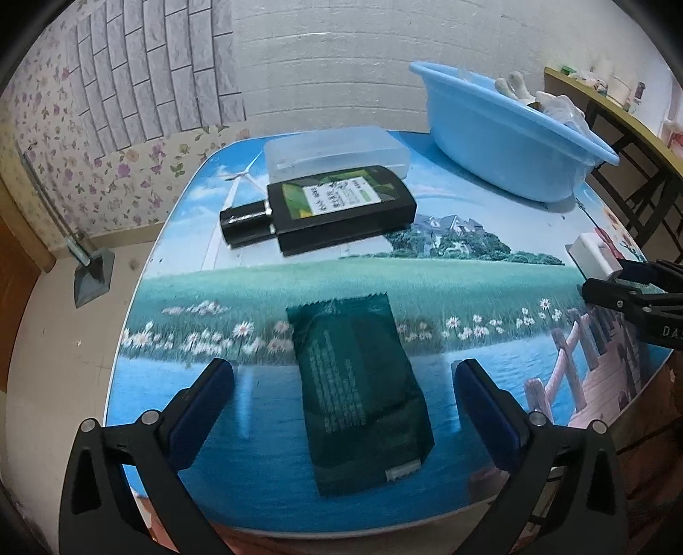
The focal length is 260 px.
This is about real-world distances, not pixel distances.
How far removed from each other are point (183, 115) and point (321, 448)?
0.858 metres

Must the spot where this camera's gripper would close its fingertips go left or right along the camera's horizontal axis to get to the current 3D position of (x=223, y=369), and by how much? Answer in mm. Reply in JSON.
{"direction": "left", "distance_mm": 51}

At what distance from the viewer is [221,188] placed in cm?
20.6

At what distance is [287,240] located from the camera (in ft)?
0.459

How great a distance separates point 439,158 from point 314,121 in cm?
53.5

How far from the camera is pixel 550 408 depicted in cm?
9.5

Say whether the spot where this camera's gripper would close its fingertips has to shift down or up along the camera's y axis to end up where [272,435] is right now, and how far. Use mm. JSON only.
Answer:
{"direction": "down", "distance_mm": 29}

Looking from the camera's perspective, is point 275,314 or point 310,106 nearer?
point 275,314

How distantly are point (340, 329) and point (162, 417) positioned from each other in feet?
0.273

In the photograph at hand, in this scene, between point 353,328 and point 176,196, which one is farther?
point 176,196

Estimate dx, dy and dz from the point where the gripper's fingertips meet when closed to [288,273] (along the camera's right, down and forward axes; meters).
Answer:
(-0.031, -0.042, 0.017)

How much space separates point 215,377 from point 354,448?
6.2 cm

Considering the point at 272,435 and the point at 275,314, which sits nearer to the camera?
the point at 272,435

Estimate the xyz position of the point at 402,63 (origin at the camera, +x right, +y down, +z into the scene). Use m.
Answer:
(0.152, -0.574, 0.481)

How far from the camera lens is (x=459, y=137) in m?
0.193

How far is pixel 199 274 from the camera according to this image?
0.484ft

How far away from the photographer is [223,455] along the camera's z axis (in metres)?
0.089

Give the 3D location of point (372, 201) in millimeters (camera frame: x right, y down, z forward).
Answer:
(17, -50, 149)

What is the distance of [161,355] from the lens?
0.115m

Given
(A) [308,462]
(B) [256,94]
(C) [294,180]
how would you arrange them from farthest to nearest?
1. (B) [256,94]
2. (C) [294,180]
3. (A) [308,462]

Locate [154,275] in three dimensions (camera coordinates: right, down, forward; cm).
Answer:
(-13.1, -0.7, 14.8)

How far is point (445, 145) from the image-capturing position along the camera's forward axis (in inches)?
8.75

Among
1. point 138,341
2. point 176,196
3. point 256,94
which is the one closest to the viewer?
point 138,341

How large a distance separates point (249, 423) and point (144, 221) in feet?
3.759

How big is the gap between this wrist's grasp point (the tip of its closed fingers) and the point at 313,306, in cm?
2.9

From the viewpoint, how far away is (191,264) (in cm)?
15.3

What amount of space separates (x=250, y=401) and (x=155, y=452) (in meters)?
0.061
